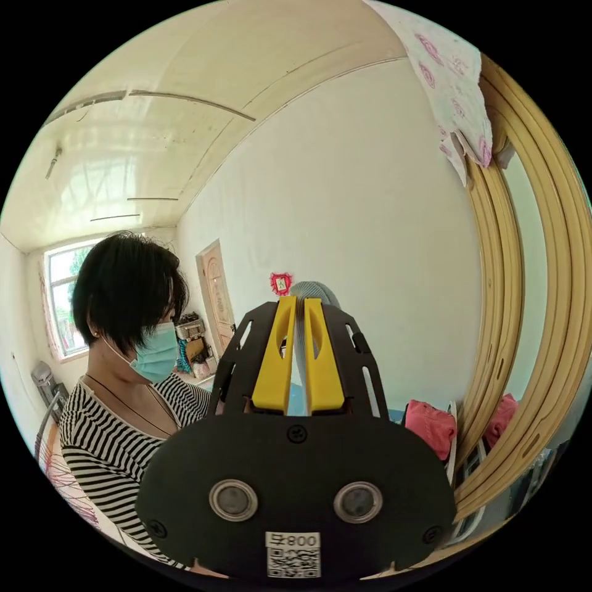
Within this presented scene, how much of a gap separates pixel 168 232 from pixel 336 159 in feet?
12.800

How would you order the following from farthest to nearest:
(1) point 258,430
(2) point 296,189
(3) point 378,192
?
(2) point 296,189
(3) point 378,192
(1) point 258,430

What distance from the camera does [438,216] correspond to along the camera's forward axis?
66.6 cm

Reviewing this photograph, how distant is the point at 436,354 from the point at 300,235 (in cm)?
124.1

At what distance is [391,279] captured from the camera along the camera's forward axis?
926 mm

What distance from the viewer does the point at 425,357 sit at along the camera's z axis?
0.881 meters

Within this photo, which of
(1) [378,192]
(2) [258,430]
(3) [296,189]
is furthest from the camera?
(3) [296,189]

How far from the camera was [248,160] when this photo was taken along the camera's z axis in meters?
1.351

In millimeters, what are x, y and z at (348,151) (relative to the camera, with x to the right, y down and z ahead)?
(332, -969, 843)

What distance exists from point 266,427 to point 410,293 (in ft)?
3.491

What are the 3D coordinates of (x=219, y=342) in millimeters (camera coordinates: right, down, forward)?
(-1504, 802, 3036)

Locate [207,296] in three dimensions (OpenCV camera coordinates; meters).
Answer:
(-1.660, -0.065, 2.909)

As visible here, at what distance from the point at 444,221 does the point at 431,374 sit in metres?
0.933

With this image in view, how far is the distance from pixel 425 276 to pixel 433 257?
0.116 meters

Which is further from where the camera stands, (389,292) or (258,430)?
(389,292)

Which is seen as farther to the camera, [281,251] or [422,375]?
[281,251]

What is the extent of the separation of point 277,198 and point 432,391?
1876 mm

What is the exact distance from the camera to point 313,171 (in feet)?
3.372

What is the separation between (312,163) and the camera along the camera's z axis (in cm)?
101.0

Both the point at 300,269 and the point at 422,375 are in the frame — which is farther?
the point at 300,269

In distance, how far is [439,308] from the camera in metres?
0.779

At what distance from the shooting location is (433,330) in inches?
32.51

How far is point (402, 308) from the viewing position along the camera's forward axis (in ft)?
3.026
